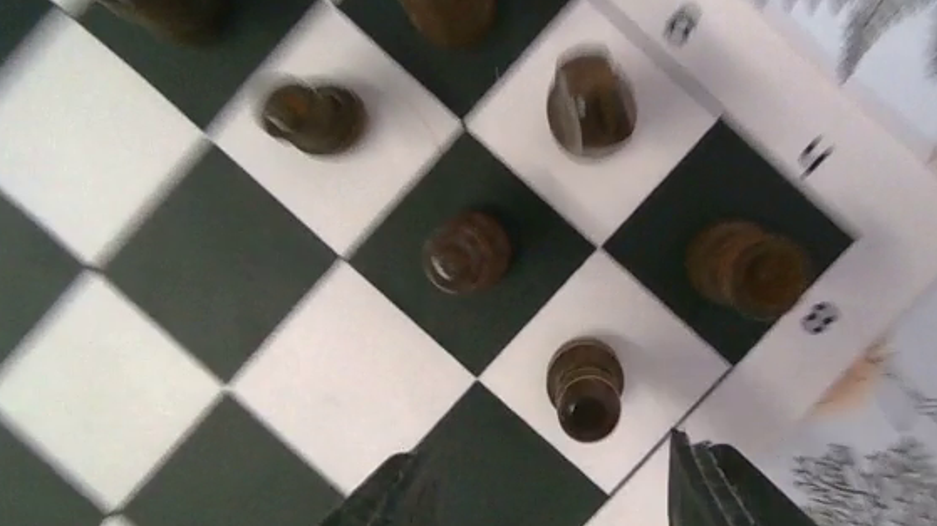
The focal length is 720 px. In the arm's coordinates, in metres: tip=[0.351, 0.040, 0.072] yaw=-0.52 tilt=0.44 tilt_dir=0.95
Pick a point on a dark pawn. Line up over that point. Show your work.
Dark pawn: at (584, 374)
Going straight down, the gripper lands at: (562, 417)
Offset right in the image ≈ 0.004 m
Offset up in the image ≈ 0.007 m
Image right, in the arm's axes = (cos(yaw), sin(yaw)) = (cos(-0.52), sin(-0.52)) = (0.868, -0.497)
Image up, in the arm's axes = (-sin(yaw), cos(yaw)) = (0.497, 0.868)
Move = offset right · image right + offset up · image up = 0.004 · (0.868, -0.497) + 0.007 · (0.497, 0.868) = (0.007, 0.004) m
New position = tip + move = (0.351, 0.040) + (0.007, 0.004) = (0.358, 0.044) m
Distance to move = √(0.007² + 0.004²) = 0.008 m
Lined up before the move (within 0.02 m)? 0.008 < 0.02, so yes
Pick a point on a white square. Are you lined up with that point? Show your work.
White square: at (336, 190)
Going straight down, the gripper lands at: (562, 417)
Offset right in the image ≈ -0.045 m
Offset up in the image ≈ 0.043 m
Image right, in the arm's axes = (cos(yaw), sin(yaw)) = (cos(-0.52), sin(-0.52)) = (0.868, -0.497)
Image up, in the arm's axes = (-sin(yaw), cos(yaw)) = (0.497, 0.868)
Move = offset right · image right + offset up · image up = -0.045 · (0.868, -0.497) + 0.043 · (0.497, 0.868) = (-0.018, 0.060) m
New position = tip + move = (0.351, 0.040) + (-0.018, 0.060) = (0.333, 0.100) m
Distance to move = √((-0.018)² + 0.060²) = 0.063 m
Lined up (within 0.02 m)? 0.063 ≥ 0.02, so no
